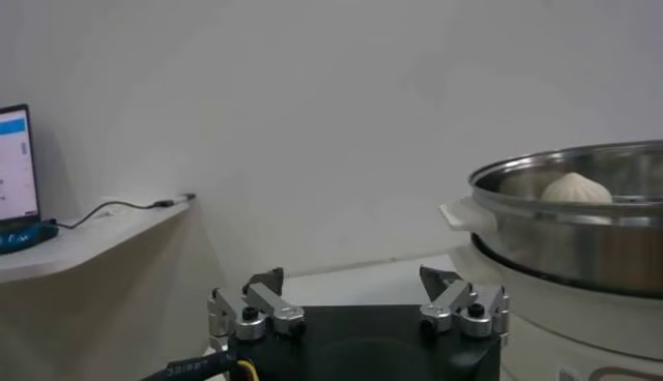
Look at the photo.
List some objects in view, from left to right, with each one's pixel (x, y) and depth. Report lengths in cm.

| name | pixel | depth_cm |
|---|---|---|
| laptop | [20, 208] | 68.3 |
| white steamed bun | [572, 186] | 41.2 |
| metal steamer pot | [616, 247] | 25.6 |

